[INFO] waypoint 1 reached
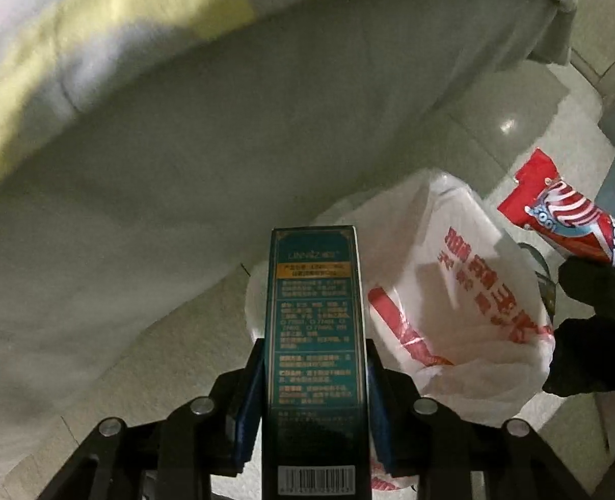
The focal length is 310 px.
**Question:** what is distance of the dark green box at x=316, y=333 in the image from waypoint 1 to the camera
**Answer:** Depth: 0.10 metres.

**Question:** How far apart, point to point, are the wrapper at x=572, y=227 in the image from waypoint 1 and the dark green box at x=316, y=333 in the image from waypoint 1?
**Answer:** My estimate is 0.10 metres.

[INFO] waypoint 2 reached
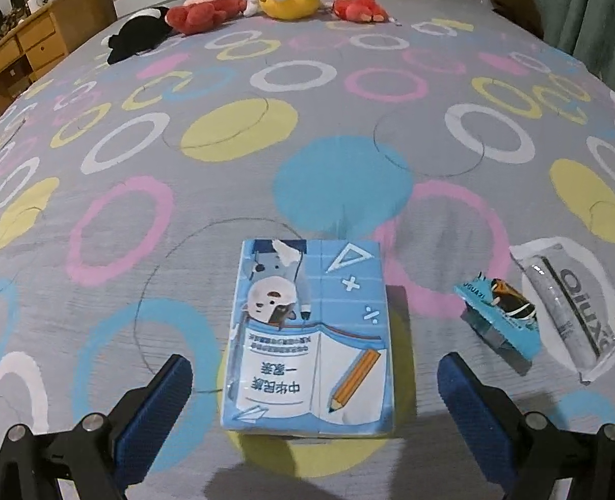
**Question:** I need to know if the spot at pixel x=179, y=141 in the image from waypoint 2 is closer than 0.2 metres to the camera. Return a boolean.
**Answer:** False

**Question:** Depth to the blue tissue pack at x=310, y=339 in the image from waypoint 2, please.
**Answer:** It's 0.11 metres away.

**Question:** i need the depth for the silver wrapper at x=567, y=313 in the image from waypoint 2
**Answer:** Its depth is about 0.14 metres.

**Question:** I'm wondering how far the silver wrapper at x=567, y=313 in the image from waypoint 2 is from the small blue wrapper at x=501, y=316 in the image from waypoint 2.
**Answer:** About 0.07 metres.

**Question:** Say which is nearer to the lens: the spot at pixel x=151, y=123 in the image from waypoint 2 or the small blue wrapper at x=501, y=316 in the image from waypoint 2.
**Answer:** I'd say the small blue wrapper at x=501, y=316 in the image from waypoint 2.

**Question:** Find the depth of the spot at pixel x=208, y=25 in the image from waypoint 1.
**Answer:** 0.06 metres.

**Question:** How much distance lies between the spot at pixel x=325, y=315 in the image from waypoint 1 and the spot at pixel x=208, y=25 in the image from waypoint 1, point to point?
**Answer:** I get 0.10 metres.

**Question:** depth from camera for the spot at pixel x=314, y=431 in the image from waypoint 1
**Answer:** Depth: 0.08 metres.

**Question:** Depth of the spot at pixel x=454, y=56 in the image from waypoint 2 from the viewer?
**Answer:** It's roughly 0.40 metres from the lens.

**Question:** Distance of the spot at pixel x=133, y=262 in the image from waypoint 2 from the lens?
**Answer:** Estimated at 0.19 metres.

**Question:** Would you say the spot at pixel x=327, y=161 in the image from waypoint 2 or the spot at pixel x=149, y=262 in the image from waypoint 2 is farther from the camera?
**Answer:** The spot at pixel x=327, y=161 in the image from waypoint 2 sits farther back.

